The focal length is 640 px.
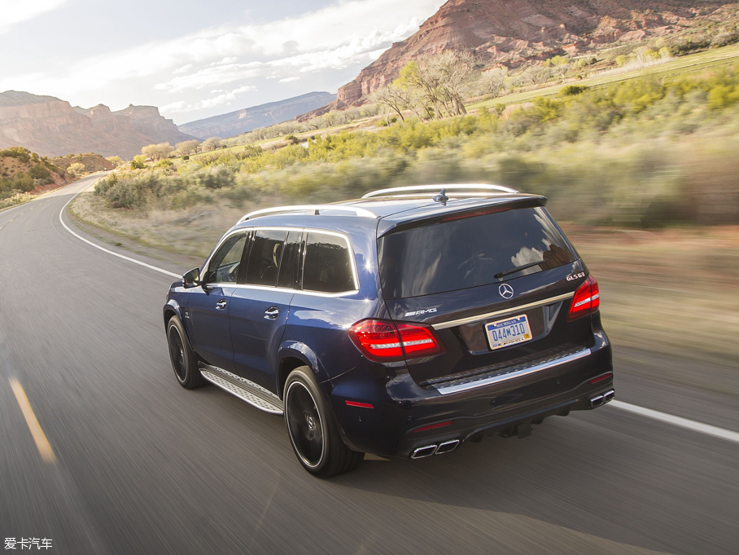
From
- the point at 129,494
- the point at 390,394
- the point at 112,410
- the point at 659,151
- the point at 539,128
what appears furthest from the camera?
the point at 539,128

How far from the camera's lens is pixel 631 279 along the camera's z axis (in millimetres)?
8414

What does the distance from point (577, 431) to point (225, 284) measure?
2860 mm

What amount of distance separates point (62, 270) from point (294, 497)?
1445cm

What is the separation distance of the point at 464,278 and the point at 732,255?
6196 mm

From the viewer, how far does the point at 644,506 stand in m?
3.34

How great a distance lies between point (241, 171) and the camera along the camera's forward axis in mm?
41594

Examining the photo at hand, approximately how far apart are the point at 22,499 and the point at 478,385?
10.2ft

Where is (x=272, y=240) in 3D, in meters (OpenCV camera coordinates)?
(-0.70, -0.27, 4.64)

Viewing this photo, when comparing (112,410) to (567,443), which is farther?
(112,410)

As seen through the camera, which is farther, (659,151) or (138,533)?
(659,151)

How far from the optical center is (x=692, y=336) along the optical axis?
6133 mm

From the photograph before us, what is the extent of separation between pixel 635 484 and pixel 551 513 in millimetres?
572

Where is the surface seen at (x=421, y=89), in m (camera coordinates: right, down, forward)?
(4.41, -16.05, 54.97)

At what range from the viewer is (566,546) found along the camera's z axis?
3.05 metres

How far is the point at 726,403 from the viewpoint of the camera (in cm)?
461

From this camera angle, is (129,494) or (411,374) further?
(129,494)

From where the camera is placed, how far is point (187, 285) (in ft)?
19.1

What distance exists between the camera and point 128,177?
203 feet

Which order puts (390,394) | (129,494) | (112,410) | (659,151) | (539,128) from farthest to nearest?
(539,128) > (659,151) > (112,410) > (129,494) > (390,394)

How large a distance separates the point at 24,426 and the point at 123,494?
2.04m

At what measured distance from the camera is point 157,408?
573 centimetres

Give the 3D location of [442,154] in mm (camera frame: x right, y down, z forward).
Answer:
(1793, -3024, 15844)
